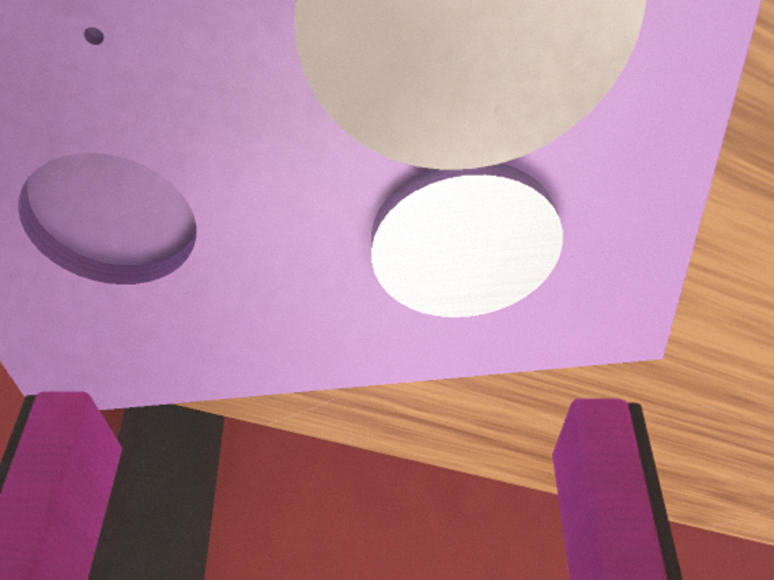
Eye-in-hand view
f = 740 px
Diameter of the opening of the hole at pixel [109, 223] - 0.046 m
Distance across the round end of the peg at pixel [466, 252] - 0.052 m
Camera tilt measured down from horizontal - 44°
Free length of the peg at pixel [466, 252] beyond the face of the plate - 0.006 m
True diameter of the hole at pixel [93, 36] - 0.004 m
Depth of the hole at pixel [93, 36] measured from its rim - 0.003 m
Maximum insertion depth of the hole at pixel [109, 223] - 0.008 m
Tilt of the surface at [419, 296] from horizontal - 0°
